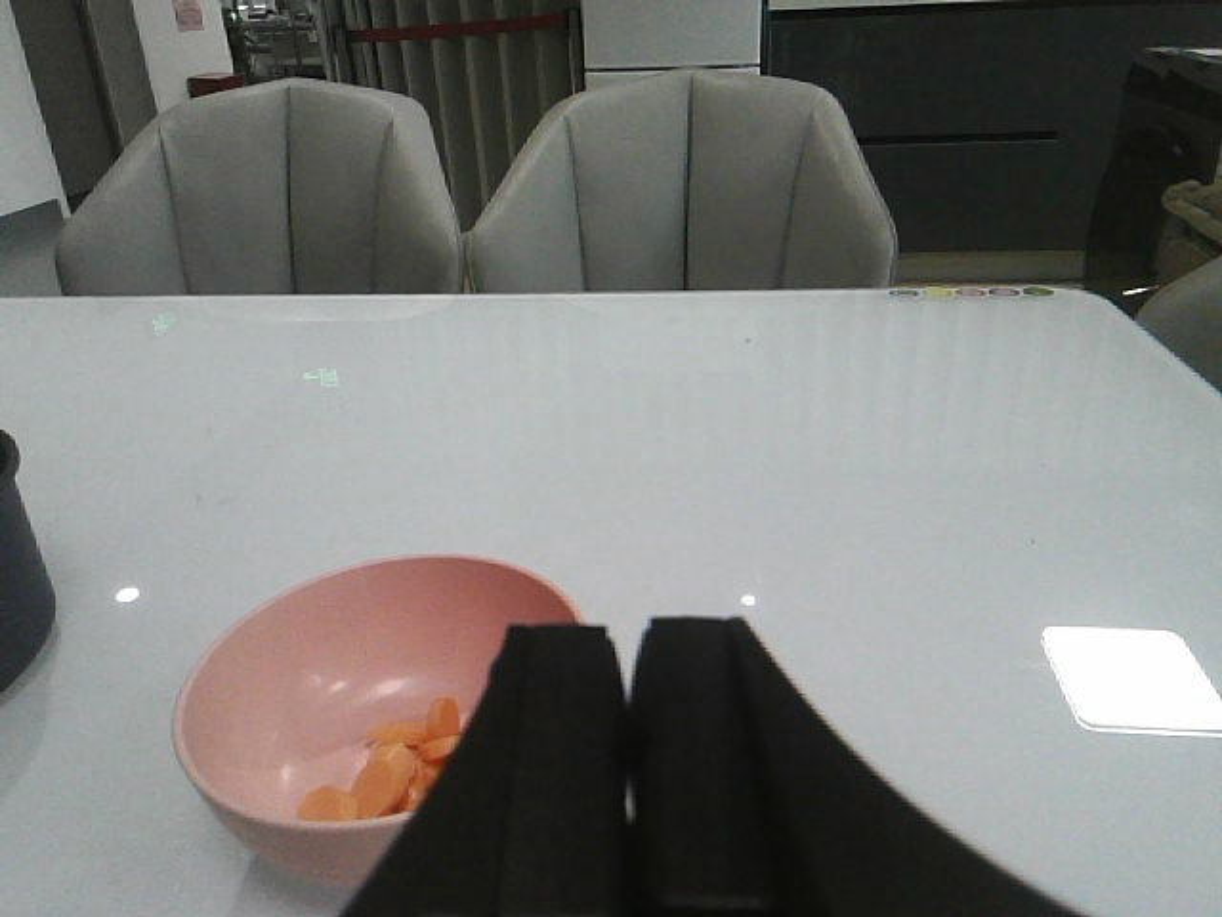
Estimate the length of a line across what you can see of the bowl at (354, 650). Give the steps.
Actual span ≈ 13.3 cm
Edges: (231, 830), (458, 556)
Span in the image = sqrt((458 - 231)^2 + (830 - 556)^2) = 356 px
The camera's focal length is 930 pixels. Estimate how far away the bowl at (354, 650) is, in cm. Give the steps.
Distance from the camera = focal length * actual span / span in the image = 930 * 13.3 / 356 = 34.7 cm
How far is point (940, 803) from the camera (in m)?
0.33
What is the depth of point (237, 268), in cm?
114.8
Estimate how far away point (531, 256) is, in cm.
106.6
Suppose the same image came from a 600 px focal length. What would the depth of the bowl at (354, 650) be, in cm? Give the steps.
Distance from the camera = focal length * actual span / span in the image = 600 * 13.3 / 356 = 22.4 cm
